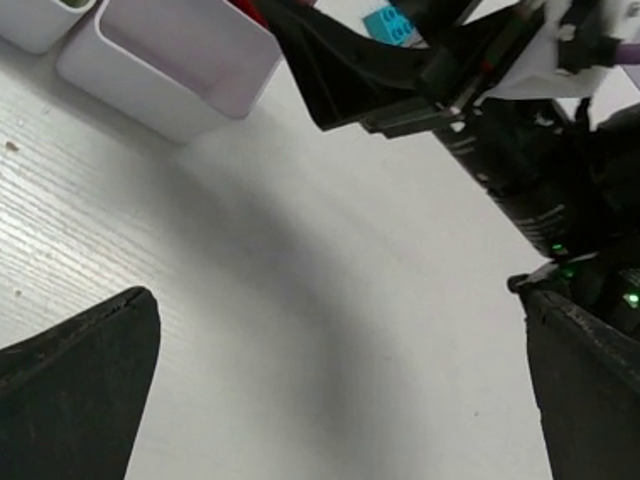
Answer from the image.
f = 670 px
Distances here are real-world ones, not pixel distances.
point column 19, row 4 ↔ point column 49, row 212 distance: 4.4 inches
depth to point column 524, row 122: 11.7 inches
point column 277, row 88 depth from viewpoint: 19.0 inches
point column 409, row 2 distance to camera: 13.3 inches
